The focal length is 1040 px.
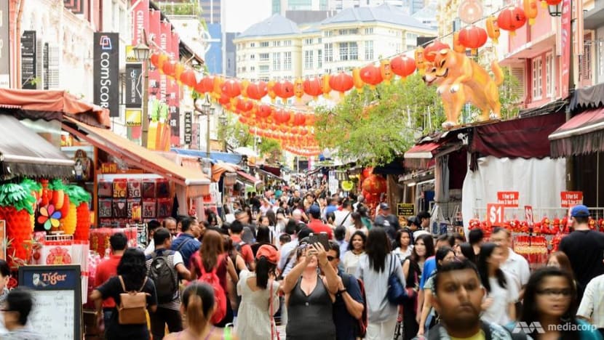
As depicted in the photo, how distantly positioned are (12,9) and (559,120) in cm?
1315

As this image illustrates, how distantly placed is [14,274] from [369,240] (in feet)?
15.3

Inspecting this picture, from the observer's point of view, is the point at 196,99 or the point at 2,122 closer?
the point at 2,122

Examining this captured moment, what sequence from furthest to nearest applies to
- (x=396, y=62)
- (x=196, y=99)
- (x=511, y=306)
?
(x=196, y=99)
(x=396, y=62)
(x=511, y=306)

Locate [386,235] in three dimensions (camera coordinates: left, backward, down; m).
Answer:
(-0.93, -11.45, 0.72)

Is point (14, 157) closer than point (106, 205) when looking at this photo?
Yes

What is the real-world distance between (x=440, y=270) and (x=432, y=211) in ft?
54.2

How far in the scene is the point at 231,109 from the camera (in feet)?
118

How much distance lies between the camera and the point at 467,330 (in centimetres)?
522

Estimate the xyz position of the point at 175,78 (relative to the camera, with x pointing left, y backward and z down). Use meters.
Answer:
(3.46, -28.56, -2.52)

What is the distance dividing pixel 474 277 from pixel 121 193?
1605 cm

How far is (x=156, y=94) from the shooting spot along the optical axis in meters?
41.1

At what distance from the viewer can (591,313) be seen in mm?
8648

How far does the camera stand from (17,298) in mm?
7016

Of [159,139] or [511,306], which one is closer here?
[511,306]

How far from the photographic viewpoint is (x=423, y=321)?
420 inches

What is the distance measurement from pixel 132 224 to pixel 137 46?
4764 mm

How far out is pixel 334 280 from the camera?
9.35 metres

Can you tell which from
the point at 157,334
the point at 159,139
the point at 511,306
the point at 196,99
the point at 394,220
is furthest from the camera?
the point at 196,99

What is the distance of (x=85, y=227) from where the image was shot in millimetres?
16109

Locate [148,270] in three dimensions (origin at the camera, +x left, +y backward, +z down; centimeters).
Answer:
(167, -1130, 109)

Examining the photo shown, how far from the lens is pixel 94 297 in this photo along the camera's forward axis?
971 cm

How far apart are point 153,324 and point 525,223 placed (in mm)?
5832
